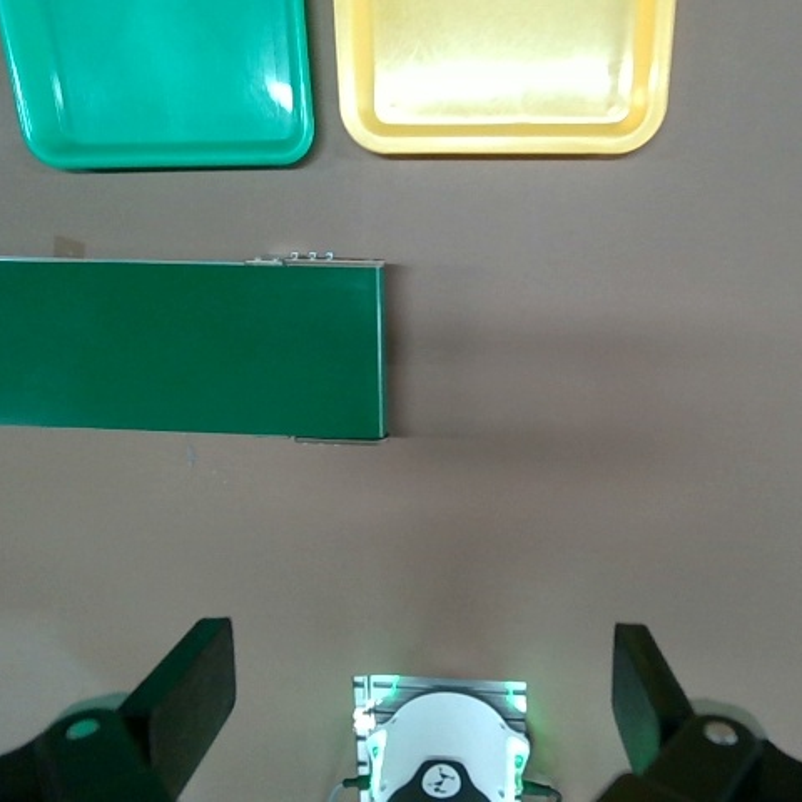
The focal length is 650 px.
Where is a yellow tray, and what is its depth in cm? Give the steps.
Location: (440, 76)
Edge pixels: (340, 76), (667, 76)
Size in pixels = 667 − 340 = 327 px
Real size ≈ 26.4 cm
Depth = focal length × real size / size in pixels = 650 × 26.4 / 327 = 52.5 cm
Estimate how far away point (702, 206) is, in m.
0.556
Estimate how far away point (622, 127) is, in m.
0.532
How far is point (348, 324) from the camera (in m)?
0.543
